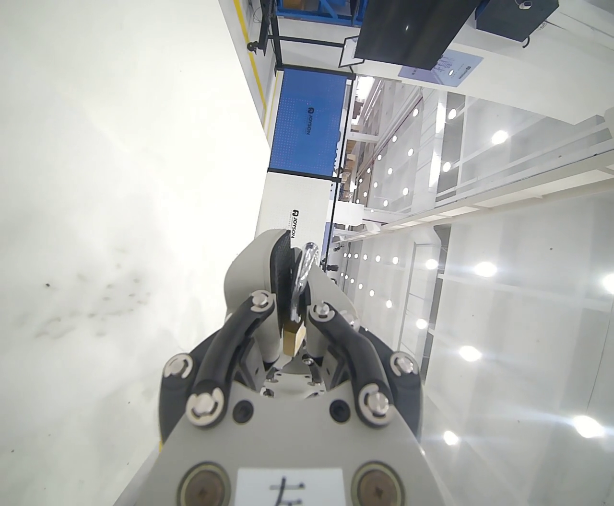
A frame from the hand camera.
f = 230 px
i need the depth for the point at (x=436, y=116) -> ~4.456 meters
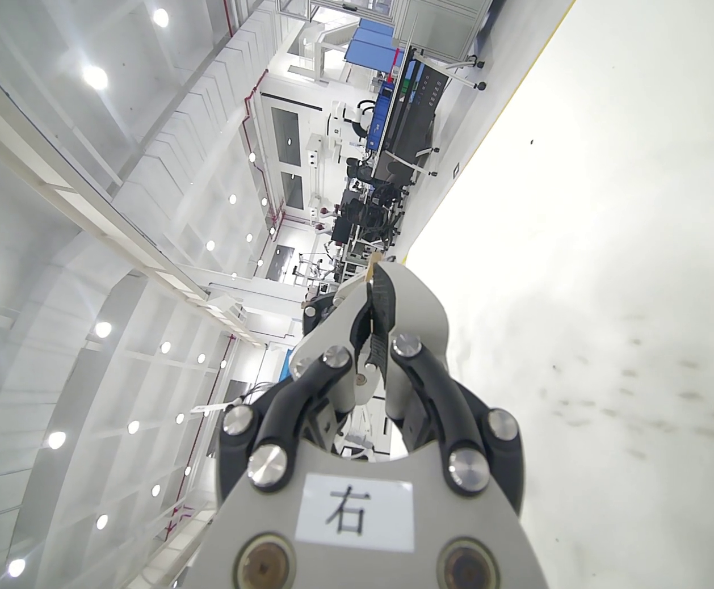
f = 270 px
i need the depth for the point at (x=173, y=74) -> ~3.074 meters
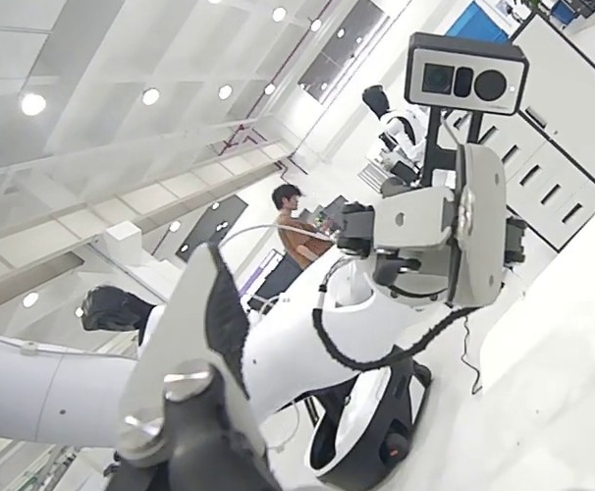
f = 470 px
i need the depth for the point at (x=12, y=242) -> ~4.811 meters
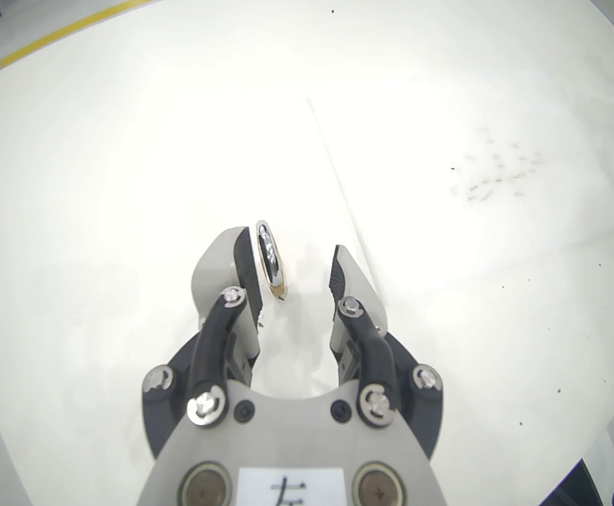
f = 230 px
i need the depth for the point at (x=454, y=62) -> ~0.225 meters
